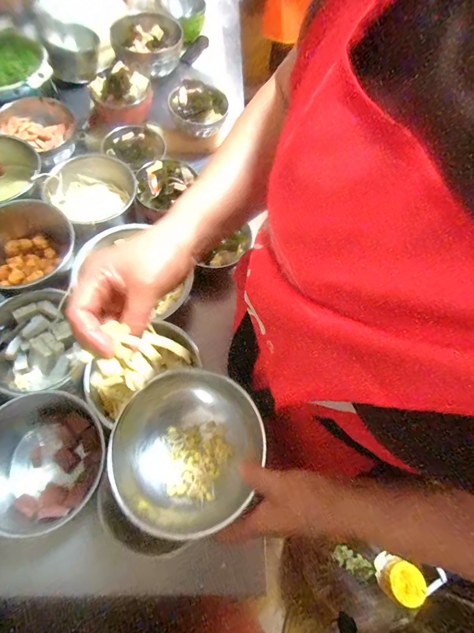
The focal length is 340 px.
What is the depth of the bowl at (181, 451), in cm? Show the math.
Edge pixels: (186, 369), (186, 541)
Real size ≈ 18.8 cm
Size in pixels = 541 - 369 = 172 px
Distance = focal length · real size / size in pixels = 340 · 18.8 / 172 = 37.2 cm
